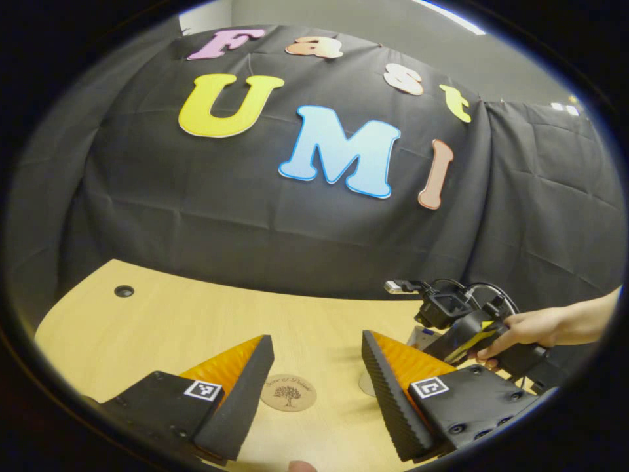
what's the real distance the spot at x=232, y=145 to the spot at x=346, y=208
Give it in inches. Return JSON.

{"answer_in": 18.2}

Which is farther away in this picture, the spot at x=346, y=208 or the spot at x=470, y=202? Return JSON.

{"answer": "spot at x=470, y=202"}

Along the viewing direction, how far away is the spot at x=362, y=152? Give it in inches. Return JSON.

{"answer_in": 26.9}

